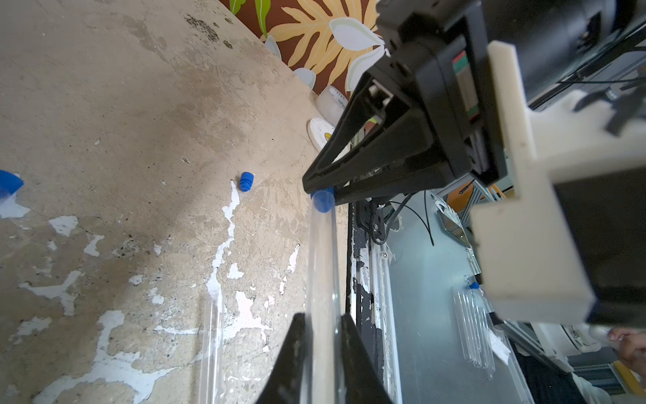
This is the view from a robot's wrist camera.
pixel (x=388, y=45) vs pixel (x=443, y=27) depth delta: 3.3cm
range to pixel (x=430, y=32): 8.9cm
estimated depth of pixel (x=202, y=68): 35.0cm
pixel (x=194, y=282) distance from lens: 20.0cm
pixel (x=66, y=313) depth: 14.4cm
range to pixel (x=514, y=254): 6.1cm
